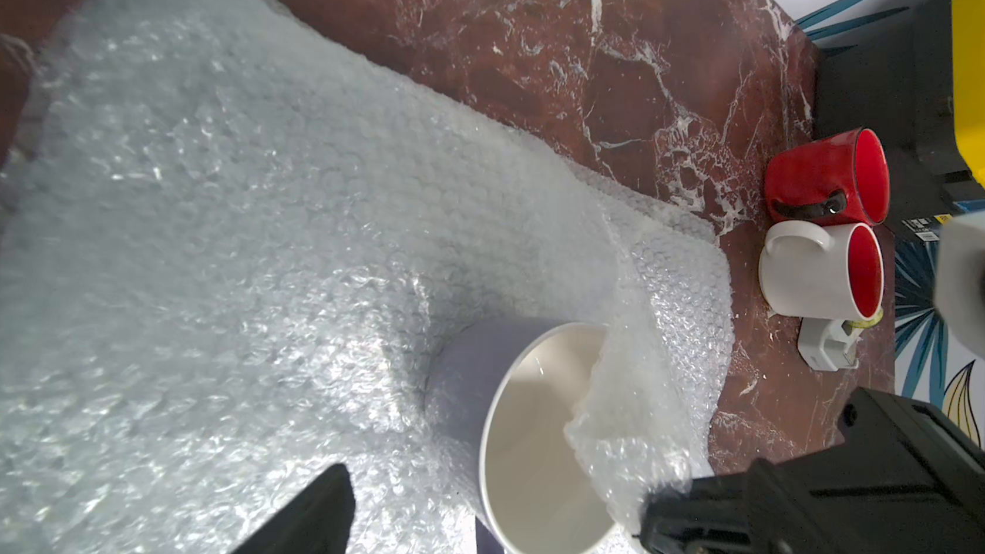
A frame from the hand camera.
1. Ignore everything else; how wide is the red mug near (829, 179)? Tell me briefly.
Just about 8.1 centimeters.
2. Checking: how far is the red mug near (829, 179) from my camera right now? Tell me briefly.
Depth: 36.6 centimeters.
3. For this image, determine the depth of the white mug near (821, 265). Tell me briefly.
About 35.7 centimeters.
